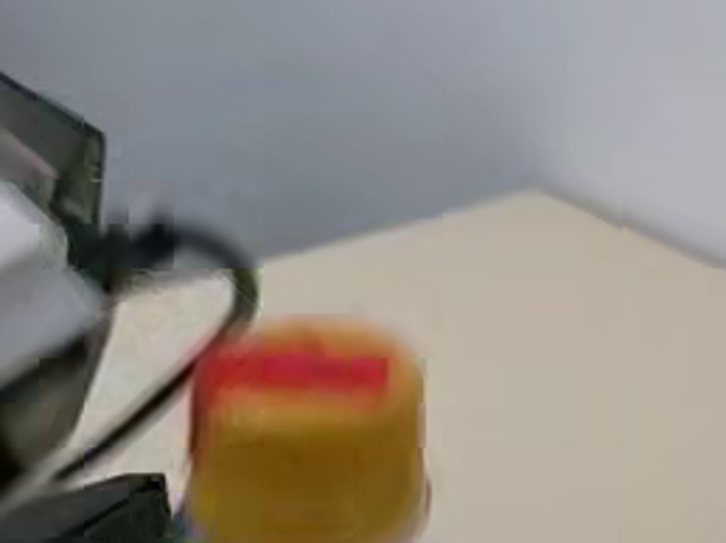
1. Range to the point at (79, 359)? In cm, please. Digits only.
15.9
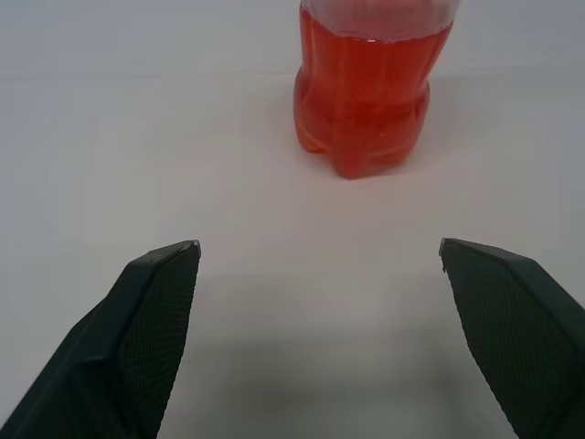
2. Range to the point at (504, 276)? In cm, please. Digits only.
7.4
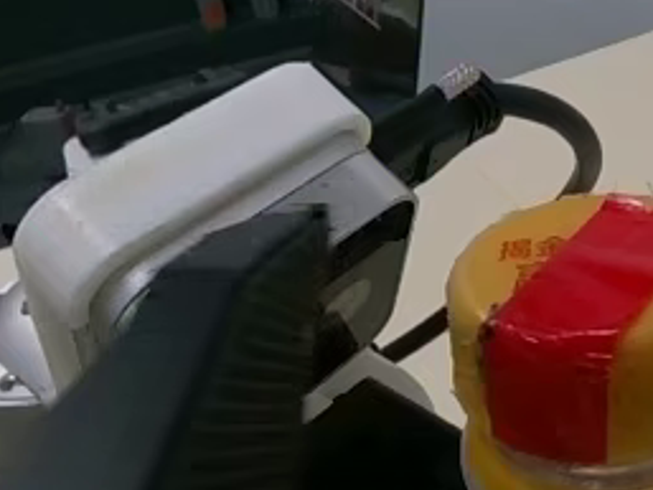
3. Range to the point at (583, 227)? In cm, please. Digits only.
9.2
